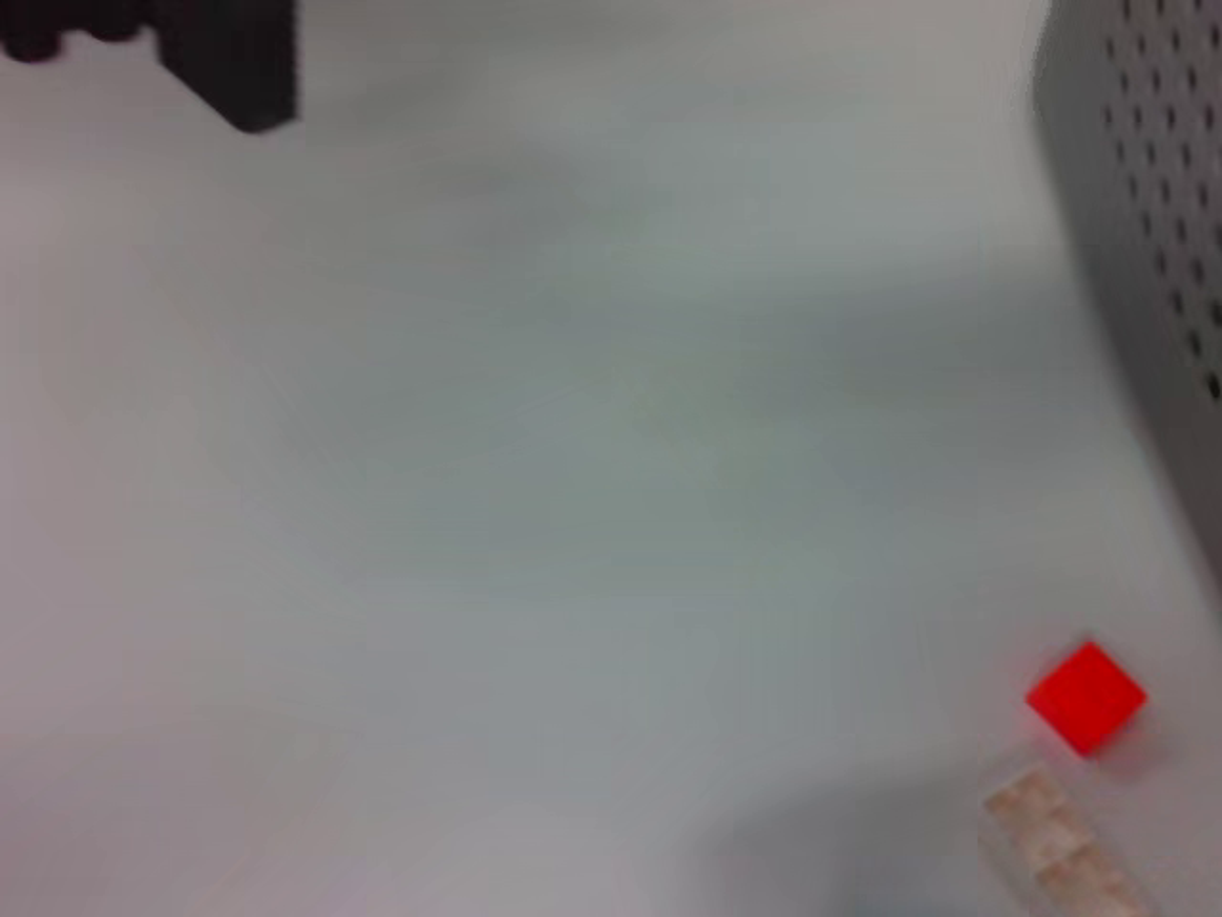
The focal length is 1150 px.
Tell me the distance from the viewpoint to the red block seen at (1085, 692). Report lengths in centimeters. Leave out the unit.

23

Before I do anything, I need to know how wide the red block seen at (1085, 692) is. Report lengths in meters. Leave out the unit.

0.02

